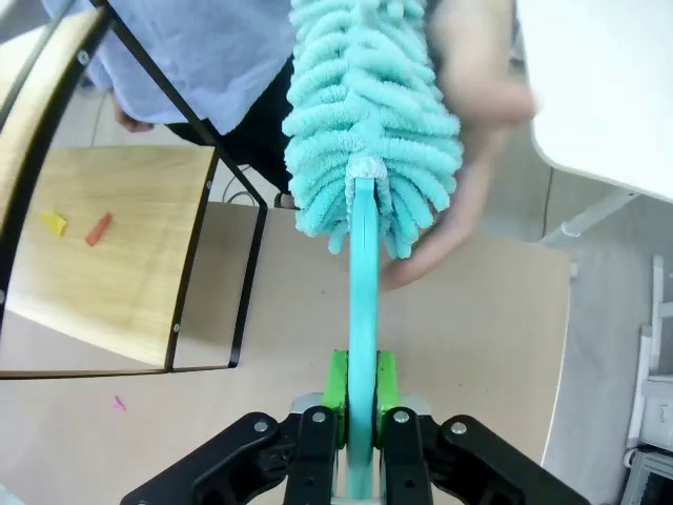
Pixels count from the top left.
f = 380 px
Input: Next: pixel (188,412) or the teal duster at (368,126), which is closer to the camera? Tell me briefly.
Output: The teal duster at (368,126), I think.
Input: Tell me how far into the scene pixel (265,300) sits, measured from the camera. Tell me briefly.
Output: 464mm or so.
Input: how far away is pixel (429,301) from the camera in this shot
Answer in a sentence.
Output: It's 416mm away.
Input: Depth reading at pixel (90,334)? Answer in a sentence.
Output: Its depth is about 327mm.
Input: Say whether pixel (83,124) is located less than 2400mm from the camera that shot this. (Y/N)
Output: Y
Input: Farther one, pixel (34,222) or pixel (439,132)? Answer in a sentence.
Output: My answer is pixel (34,222).
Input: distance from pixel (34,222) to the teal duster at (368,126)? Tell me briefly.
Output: Around 484mm.
